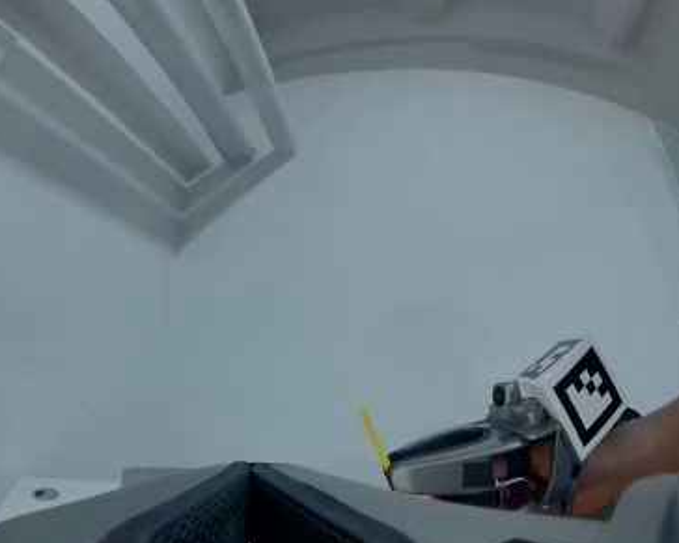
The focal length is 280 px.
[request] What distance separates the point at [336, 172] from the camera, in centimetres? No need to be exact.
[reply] 116
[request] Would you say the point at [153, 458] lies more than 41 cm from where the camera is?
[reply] yes
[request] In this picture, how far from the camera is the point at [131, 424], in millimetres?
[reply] 730
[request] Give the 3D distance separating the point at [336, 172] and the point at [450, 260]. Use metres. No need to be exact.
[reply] 0.54
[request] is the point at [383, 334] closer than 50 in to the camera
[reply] yes
